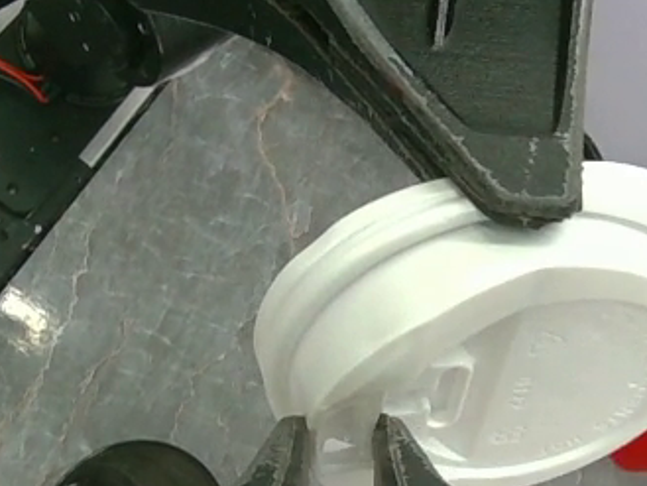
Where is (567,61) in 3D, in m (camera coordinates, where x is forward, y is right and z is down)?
(0.129, 0.040, -0.030)

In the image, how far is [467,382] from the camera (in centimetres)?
13.7

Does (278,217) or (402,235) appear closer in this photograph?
(402,235)

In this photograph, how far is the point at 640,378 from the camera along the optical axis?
14.2cm

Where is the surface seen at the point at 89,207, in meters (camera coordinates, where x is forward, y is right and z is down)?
(0.454, -0.135, -0.020)

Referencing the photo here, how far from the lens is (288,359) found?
0.448 ft

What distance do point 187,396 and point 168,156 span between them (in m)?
0.148

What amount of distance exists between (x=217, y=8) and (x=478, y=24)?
2.64 inches

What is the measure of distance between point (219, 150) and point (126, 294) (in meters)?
0.114

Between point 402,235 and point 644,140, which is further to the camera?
point 644,140

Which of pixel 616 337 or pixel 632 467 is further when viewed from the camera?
pixel 632 467

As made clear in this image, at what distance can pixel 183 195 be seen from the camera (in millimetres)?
487

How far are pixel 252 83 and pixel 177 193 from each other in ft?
0.325

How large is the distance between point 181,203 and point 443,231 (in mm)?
377

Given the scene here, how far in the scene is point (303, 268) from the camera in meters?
0.133

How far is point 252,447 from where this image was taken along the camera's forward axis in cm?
47.2

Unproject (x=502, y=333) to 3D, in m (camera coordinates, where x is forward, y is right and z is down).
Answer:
(0.130, 0.031, 0.015)

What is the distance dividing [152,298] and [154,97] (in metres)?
0.128

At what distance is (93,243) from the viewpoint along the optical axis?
45.1 centimetres

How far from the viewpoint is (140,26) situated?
35.5cm

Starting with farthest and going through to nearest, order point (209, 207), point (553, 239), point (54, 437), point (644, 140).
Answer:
point (644, 140)
point (209, 207)
point (54, 437)
point (553, 239)

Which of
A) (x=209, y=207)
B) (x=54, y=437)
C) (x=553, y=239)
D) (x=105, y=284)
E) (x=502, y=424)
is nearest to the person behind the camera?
(x=553, y=239)

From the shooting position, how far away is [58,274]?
43.6 centimetres
